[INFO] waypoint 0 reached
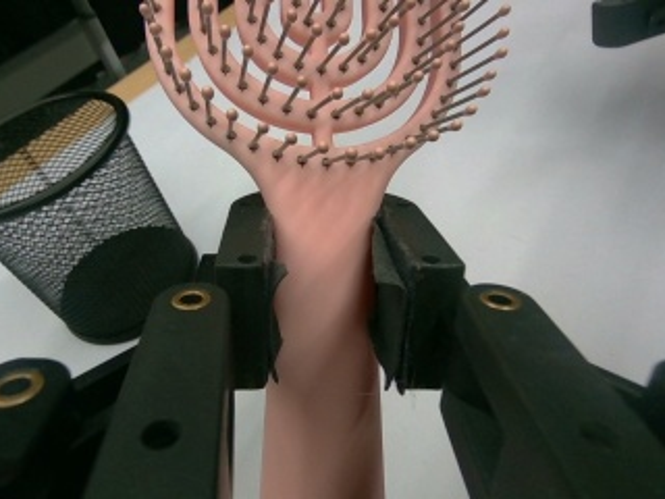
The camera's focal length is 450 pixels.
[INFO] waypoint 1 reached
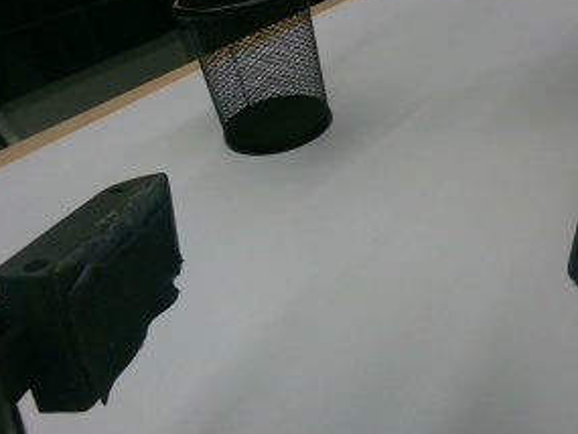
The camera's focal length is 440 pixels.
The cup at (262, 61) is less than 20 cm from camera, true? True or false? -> false
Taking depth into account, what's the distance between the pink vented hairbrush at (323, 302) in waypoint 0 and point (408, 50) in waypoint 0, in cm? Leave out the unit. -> 5.7
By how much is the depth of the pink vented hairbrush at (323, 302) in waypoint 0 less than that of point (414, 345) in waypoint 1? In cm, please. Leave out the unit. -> 7.1
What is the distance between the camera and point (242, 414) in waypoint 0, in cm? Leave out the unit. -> 19.4
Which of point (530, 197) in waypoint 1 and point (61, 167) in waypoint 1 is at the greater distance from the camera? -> point (61, 167) in waypoint 1
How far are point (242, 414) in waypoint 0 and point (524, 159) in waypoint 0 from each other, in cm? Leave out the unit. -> 21.5
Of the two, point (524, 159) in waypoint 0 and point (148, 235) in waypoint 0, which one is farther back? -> point (524, 159) in waypoint 0
